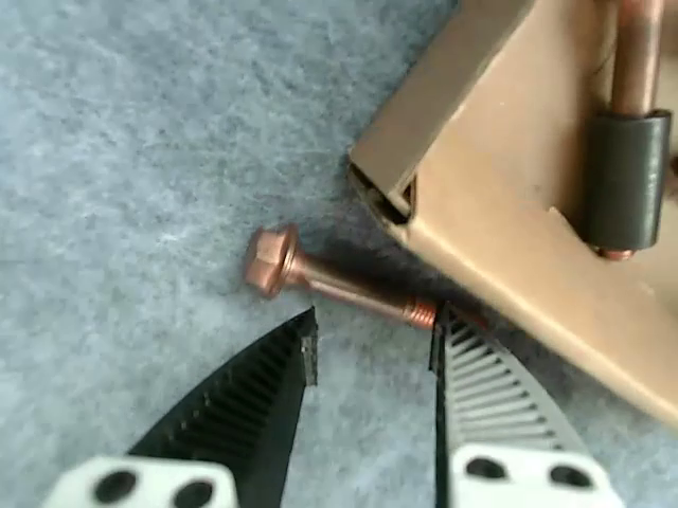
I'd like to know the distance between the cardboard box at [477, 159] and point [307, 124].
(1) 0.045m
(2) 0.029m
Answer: (1)
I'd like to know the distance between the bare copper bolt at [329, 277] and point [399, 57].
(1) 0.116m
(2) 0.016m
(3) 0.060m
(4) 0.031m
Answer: (3)
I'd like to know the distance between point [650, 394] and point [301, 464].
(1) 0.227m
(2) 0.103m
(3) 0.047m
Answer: (2)
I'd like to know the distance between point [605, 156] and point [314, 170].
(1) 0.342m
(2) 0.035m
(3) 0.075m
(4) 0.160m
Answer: (3)
